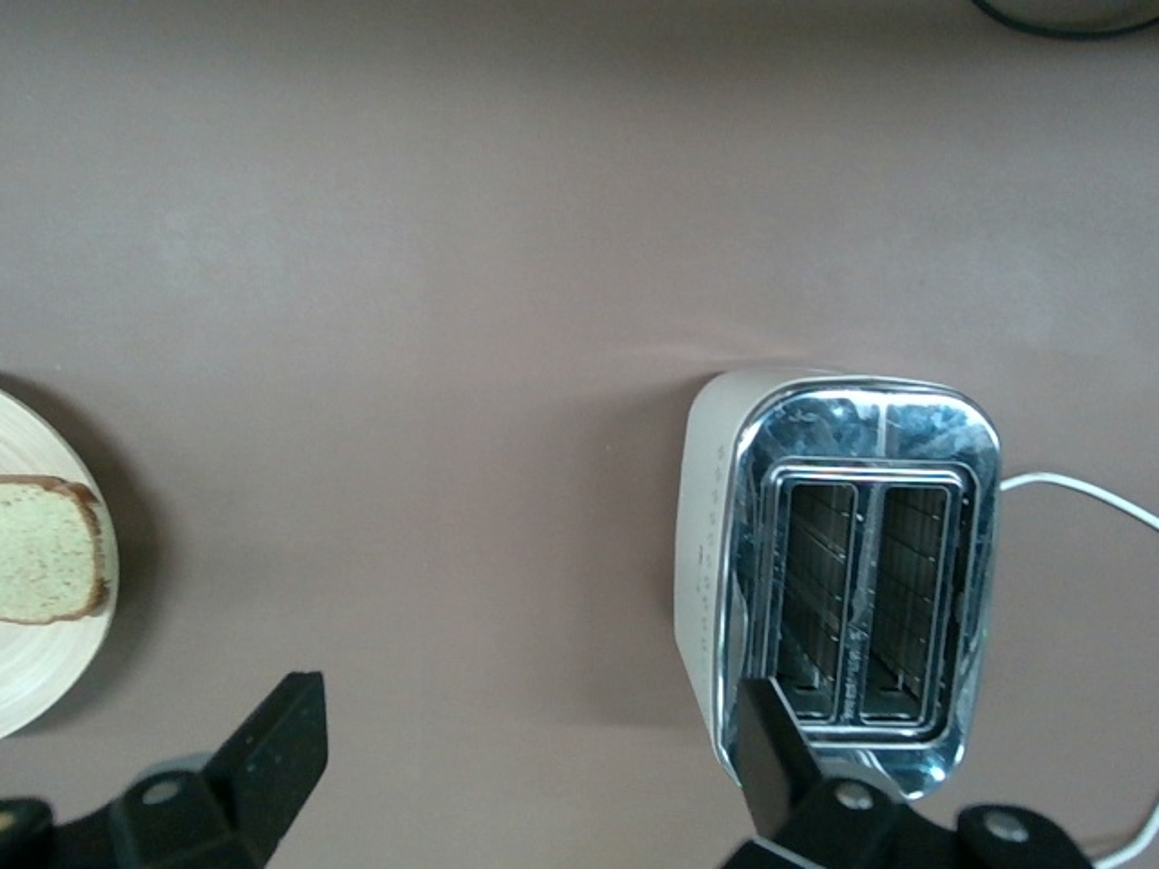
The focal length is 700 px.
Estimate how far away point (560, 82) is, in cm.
51.8
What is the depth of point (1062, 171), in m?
0.536
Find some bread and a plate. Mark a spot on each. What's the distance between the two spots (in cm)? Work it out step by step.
Bread: at (49, 529), depth: about 50.0 cm
Plate: at (46, 659), depth: about 53.9 cm
Difference across the image: about 11.1 cm
Depth difference = 53.9 - 50.0 = 3.9 cm
Total distance = sqrt(difference across the image^2 + depth difference^2) = sqrt(11.1^2 + 3.9^2) = 11.8 cm
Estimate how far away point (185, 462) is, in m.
0.549
